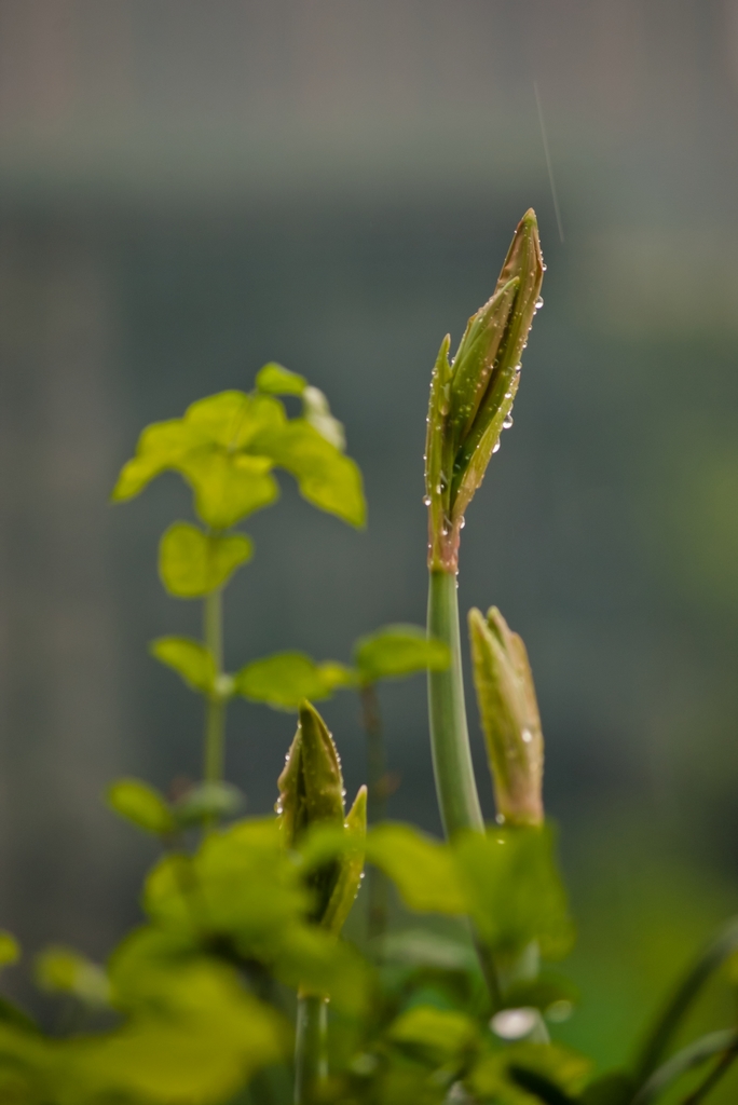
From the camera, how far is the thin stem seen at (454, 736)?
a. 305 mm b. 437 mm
a
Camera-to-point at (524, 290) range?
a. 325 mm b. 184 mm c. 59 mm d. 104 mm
a
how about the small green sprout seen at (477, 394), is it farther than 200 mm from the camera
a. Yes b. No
a
